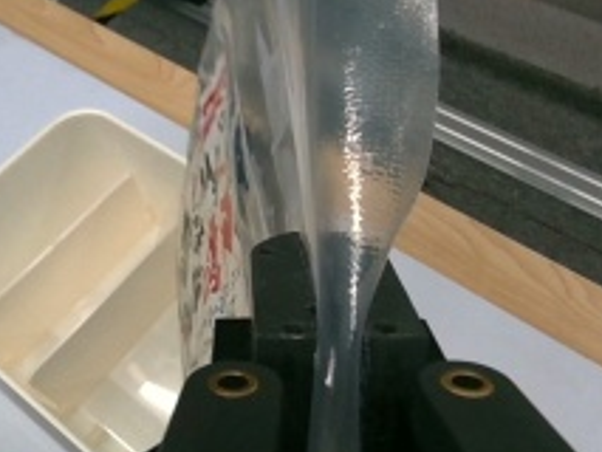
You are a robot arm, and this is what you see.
- pixel x=433, y=153 range from camera: 49.1 in
- camera-to-pixel x=156, y=100 distance: 19.8 in
- depth at pixel x=346, y=309: 3.4 in
- pixel x=320, y=442 camera depth: 3.2 in
- direct distance pixel x=156, y=100–pixel x=433, y=153: 32.9 in
